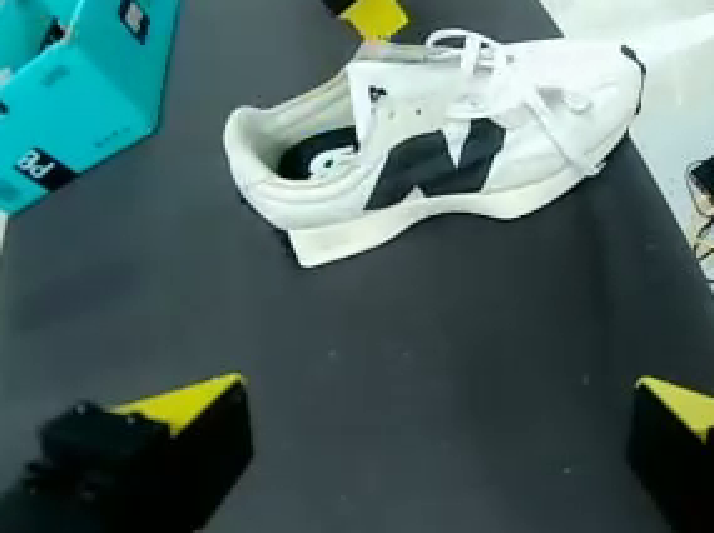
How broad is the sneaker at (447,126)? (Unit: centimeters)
11.8 cm
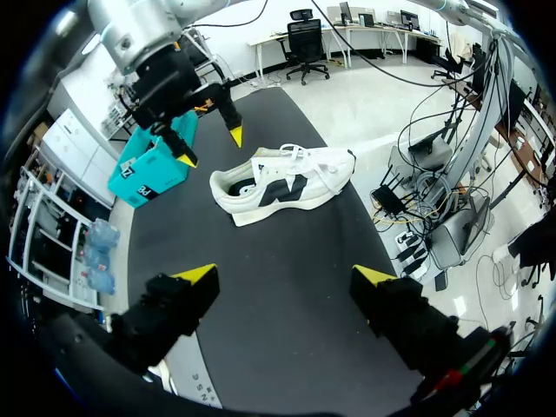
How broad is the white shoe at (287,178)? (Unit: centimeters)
11.6 cm
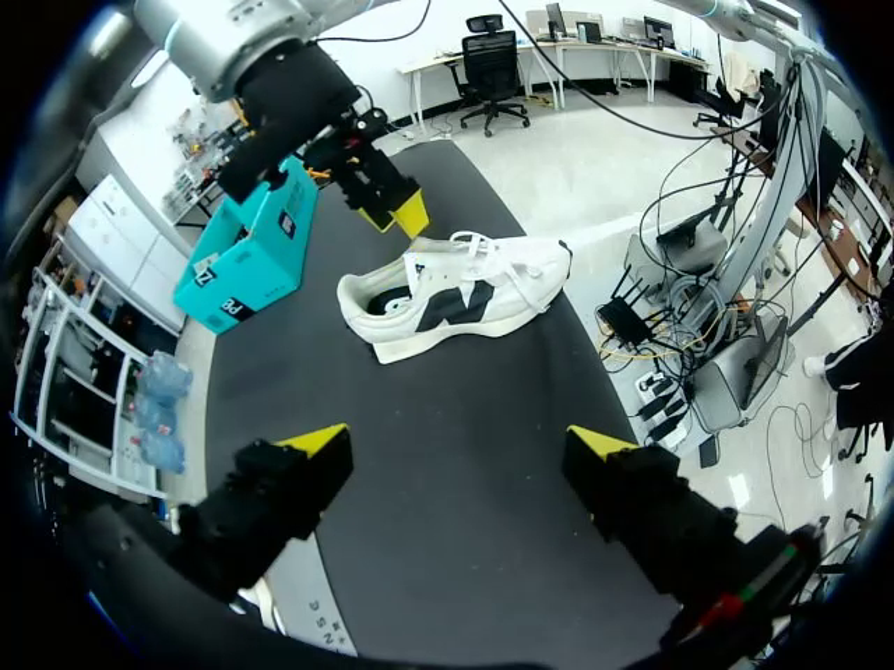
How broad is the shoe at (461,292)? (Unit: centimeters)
11.6 cm
